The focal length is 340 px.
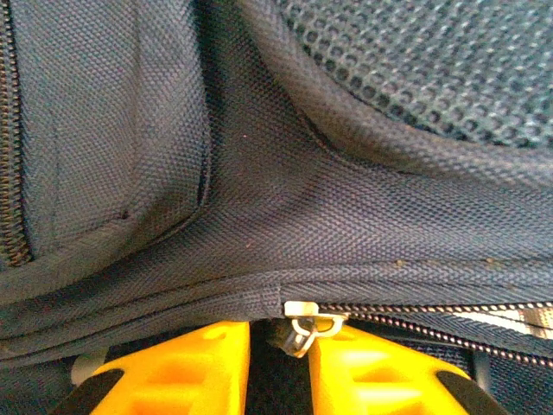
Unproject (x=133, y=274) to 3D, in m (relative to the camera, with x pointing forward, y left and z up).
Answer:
(0.082, 0.034, -0.016)

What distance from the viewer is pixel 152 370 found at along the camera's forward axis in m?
0.066

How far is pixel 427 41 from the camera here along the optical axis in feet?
0.204

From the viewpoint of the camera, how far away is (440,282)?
7.0 cm

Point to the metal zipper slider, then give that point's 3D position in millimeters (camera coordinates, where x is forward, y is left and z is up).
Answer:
[304, 320], at (77, -7, -25)

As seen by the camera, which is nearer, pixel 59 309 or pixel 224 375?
pixel 224 375

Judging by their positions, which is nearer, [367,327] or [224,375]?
[224,375]

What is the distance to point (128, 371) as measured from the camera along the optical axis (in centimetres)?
6.5

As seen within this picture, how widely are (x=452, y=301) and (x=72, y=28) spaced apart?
10.3 cm

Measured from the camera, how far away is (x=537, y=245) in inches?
2.63

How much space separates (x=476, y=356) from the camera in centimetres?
9.1

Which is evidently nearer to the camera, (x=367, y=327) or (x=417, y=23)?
(x=417, y=23)

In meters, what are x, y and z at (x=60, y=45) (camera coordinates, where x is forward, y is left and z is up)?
(0.078, 0.049, 0.038)

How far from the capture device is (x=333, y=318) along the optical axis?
74 mm

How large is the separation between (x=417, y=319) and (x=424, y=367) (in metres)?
0.015

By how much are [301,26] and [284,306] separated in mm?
56

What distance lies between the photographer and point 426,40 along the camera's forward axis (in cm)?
6.2
